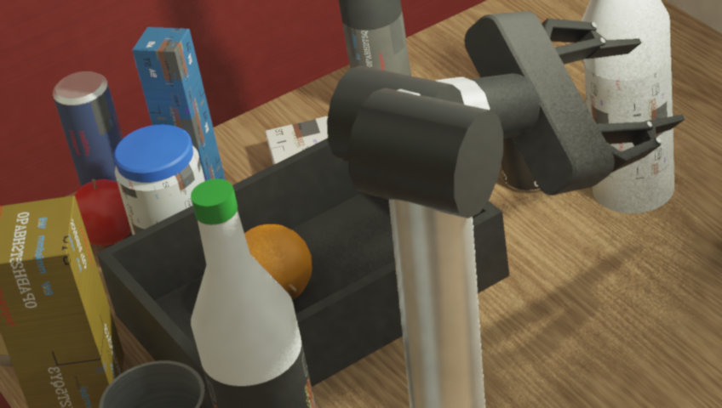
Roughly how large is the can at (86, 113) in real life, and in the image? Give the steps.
True size ≈ 10.7 cm
Edges: (75, 73), (105, 179)
Apparent size = sqrt((105 - 75)^2 + (179 - 73)^2) = 110 px
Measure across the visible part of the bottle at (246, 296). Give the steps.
True size ≈ 6.5 cm
Edges: (194, 308), (282, 289)
Apparent size = sqrt((282 - 194)^2 + (308 - 289)^2) = 90 px
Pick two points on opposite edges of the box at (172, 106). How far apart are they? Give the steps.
True size ≈ 5.4 cm
Edges: (149, 112), (205, 99)
Apparent size = sqrt((205 - 149)^2 + (112 - 99)^2) = 57 px
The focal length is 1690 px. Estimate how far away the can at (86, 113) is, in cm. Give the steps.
Distance from the camera = focal length * true size / apparent size = 1690 * 10.7 / 110 = 164.4 cm
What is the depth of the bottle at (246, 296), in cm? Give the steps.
Distance from the camera = focal length * true size / apparent size = 1690 * 6.5 / 90 = 122.1 cm
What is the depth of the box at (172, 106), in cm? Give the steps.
Distance from the camera = focal length * true size / apparent size = 1690 * 5.4 / 57 = 160.1 cm
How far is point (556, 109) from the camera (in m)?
1.26
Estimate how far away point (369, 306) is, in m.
1.43
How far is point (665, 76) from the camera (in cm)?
147.8
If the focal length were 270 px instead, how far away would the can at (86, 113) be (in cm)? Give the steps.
Distance from the camera = focal length * true size / apparent size = 270 * 10.7 / 110 = 26.3 cm
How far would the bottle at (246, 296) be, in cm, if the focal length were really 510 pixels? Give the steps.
Distance from the camera = focal length * true size / apparent size = 510 * 6.5 / 90 = 36.8 cm
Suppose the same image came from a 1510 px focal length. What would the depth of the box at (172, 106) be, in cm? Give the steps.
Distance from the camera = focal length * true size / apparent size = 1510 * 5.4 / 57 = 143.1 cm
